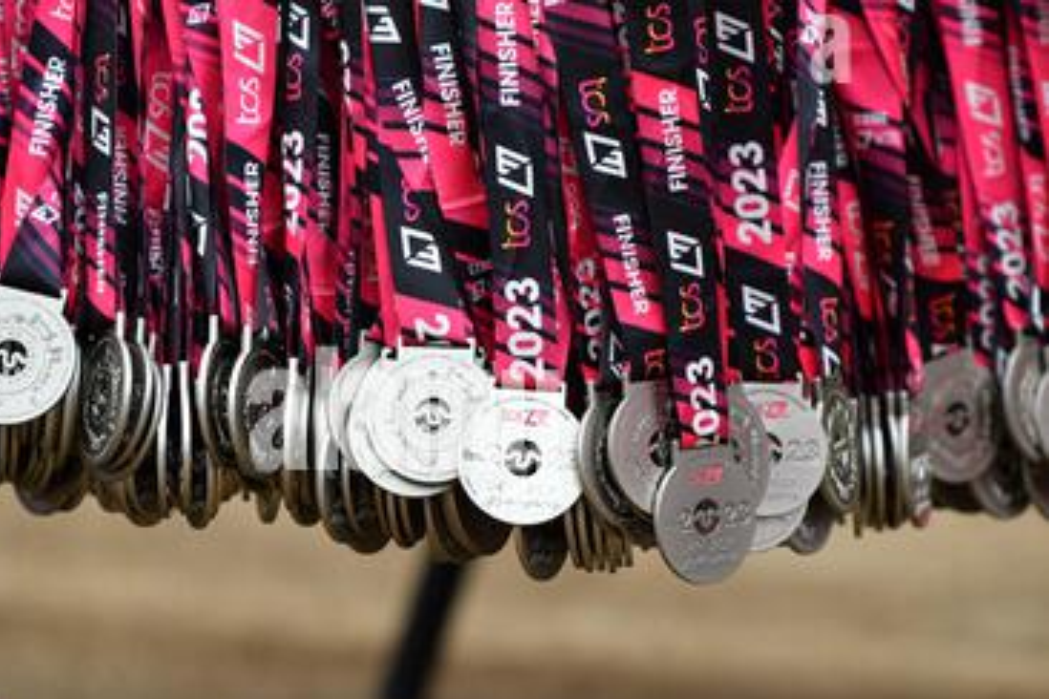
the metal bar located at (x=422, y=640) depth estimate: 271 centimetres.
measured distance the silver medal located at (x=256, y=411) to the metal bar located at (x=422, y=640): 118 centimetres.
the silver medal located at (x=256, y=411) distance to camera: 155 centimetres.
